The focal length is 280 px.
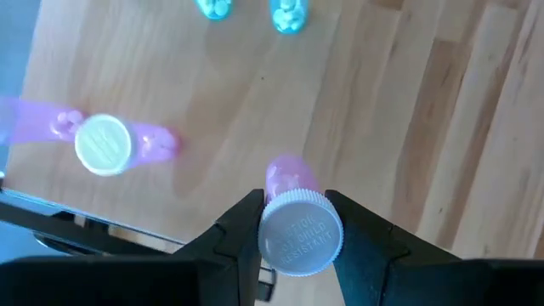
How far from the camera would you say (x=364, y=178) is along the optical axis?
319 mm

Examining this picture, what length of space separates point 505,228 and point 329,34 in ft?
1.030

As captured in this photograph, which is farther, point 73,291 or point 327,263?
point 327,263

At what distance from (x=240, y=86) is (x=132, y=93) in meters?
0.072

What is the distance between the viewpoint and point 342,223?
0.083 meters

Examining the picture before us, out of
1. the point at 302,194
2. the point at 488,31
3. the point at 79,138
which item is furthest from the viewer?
the point at 488,31

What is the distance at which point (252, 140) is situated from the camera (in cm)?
17.7

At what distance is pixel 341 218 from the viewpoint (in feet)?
0.275

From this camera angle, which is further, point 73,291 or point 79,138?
point 79,138

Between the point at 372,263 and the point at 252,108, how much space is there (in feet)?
0.423

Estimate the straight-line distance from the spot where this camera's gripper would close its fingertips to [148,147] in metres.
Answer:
0.093

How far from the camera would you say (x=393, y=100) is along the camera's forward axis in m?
0.312

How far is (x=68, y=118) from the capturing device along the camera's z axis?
0.174m

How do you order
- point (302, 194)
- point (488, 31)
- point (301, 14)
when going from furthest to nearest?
1. point (488, 31)
2. point (301, 14)
3. point (302, 194)

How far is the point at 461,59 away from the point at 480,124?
0.076 meters

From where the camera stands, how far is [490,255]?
31.5 centimetres

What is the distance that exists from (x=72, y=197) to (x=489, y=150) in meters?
0.402

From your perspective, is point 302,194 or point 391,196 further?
point 391,196

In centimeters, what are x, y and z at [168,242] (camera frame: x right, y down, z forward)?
(-7.1, 5.9, 18.5)

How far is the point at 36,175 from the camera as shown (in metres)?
0.188

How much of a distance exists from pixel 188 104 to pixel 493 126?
0.329 metres

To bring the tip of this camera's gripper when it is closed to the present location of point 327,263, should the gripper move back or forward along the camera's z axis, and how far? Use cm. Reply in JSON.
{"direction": "back", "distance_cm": 2.8}

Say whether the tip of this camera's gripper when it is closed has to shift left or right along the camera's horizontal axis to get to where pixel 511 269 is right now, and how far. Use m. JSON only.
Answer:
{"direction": "right", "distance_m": 0.020}

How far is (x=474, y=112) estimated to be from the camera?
0.307m

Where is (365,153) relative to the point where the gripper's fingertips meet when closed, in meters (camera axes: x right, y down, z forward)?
(0.096, -0.021, 0.208)

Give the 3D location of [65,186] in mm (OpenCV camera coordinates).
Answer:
(-143, 21, 187)

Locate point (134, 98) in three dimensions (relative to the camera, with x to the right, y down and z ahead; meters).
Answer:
(-0.092, -0.038, 0.181)
